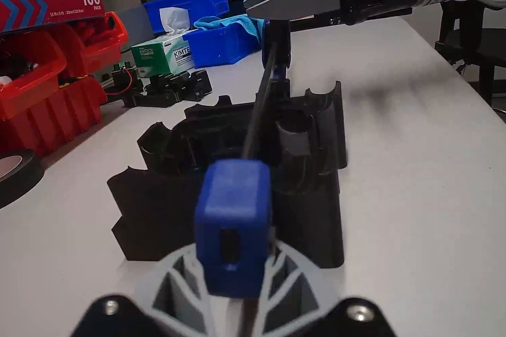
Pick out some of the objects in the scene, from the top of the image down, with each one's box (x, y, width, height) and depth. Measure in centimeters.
red plastic bin: [49, 12, 79, 66]; 42.4 cm
blue cloth: [194, 14, 71, 29]; 70.2 cm
blue plastic bin: [183, 24, 77, 44]; 66.0 cm

